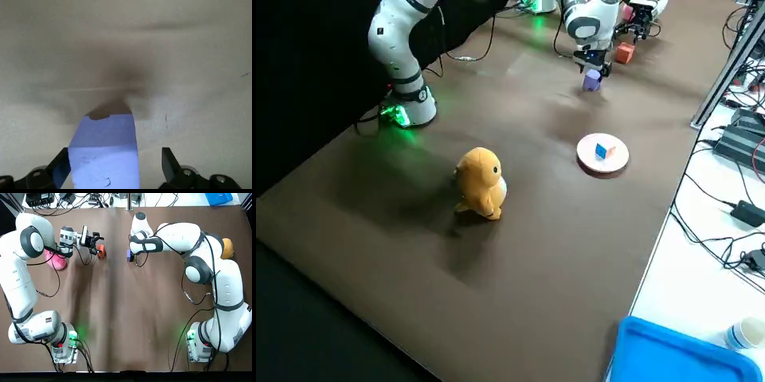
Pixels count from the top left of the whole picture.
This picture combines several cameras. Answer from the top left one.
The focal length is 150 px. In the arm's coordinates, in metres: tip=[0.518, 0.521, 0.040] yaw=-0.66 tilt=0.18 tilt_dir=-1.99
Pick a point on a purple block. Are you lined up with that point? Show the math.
Purple block: at (104, 153)
Going straight down, the gripper lands at: (118, 148)
Offset right in the image ~ -0.010 m
Offset up in the image ~ 0.018 m, ignoring height (the point only appears below the landing spot because of the viewpoint)
Image right, in the arm's axes = (cos(yaw), sin(yaw)) = (cos(-0.66), sin(-0.66)) = (0.790, -0.613)
Image up, in the arm's axes = (-sin(yaw), cos(yaw)) = (0.613, 0.790)
Move = offset right * image right + offset up * image up = -0.010 * (0.790, -0.613) + 0.018 * (0.613, 0.790) = (0.003, 0.020) m
Goal = tip + move = (0.518, 0.521) + (0.003, 0.020) = (0.521, 0.541) m
Length of the move = sqrt(0.003**2 + 0.020**2) = 0.02022 m
Lined up (within 0.02 m)? 0.02022 >= 0.02, so no
